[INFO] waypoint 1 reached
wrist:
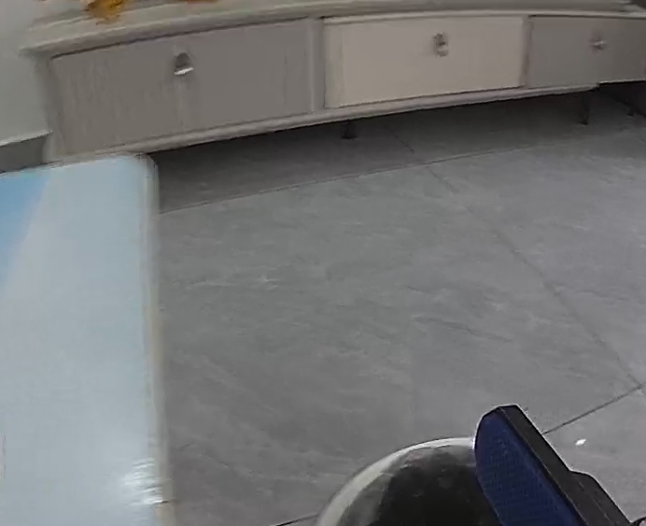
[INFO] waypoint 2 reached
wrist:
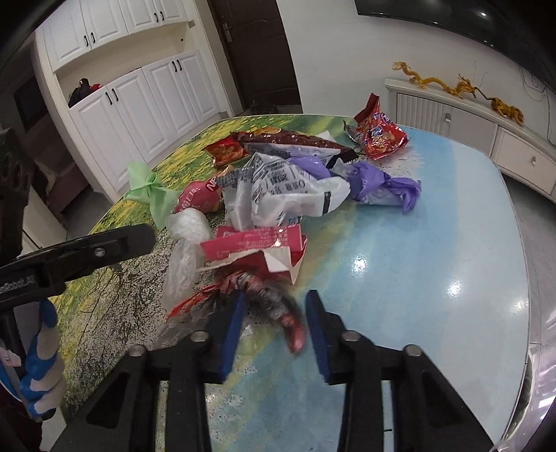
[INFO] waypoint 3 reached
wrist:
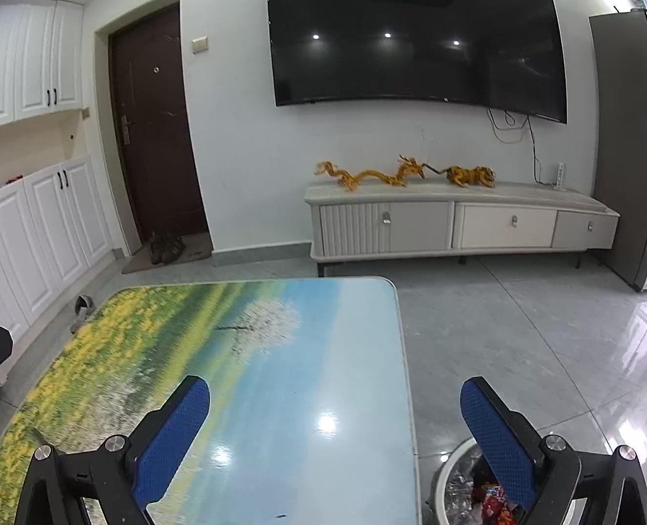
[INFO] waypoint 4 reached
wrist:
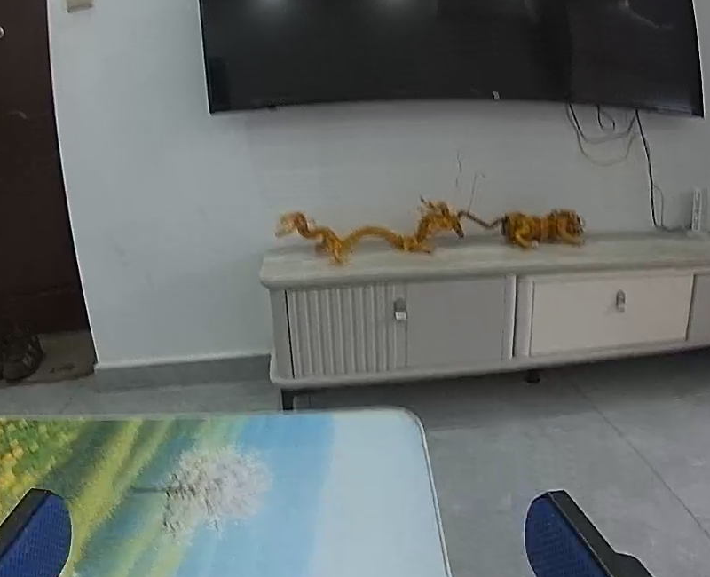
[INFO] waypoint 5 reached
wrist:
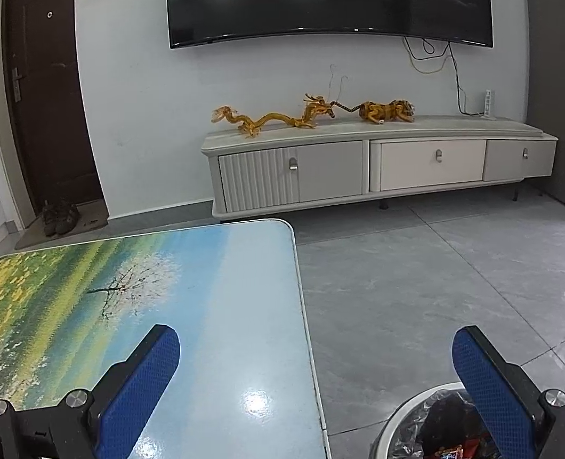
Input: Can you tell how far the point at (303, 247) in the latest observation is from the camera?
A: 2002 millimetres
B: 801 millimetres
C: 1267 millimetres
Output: C
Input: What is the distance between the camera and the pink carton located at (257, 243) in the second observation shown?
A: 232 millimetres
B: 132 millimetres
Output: B
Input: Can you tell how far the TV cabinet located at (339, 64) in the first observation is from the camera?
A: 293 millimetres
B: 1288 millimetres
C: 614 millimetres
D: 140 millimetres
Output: B
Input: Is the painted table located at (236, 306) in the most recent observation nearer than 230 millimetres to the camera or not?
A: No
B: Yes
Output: A
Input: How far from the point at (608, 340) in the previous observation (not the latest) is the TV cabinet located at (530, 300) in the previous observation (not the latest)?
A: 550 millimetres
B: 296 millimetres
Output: B
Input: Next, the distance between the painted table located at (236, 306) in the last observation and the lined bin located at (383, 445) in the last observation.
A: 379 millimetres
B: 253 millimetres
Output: B
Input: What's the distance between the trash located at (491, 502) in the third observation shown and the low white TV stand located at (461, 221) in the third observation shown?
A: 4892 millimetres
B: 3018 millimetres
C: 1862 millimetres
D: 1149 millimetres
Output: D
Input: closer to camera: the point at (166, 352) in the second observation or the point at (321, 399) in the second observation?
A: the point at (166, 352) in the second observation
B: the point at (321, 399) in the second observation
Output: A
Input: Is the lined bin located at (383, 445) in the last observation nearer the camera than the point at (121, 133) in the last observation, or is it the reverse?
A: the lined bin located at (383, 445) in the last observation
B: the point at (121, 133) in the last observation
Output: A
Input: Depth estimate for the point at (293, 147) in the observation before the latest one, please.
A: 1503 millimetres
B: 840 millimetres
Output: A
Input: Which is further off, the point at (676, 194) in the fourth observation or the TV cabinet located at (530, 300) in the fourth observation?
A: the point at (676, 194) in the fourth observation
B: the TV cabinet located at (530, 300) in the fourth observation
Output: A
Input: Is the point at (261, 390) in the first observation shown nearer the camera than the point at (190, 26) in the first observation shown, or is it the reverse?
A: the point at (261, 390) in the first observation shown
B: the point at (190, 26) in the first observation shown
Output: A
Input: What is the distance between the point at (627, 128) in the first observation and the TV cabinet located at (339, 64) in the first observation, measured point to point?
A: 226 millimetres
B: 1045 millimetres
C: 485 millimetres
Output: B
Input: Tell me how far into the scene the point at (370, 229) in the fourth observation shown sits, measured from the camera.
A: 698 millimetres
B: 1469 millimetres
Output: B
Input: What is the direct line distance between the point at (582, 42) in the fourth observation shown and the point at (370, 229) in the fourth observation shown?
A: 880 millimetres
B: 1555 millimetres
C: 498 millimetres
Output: A
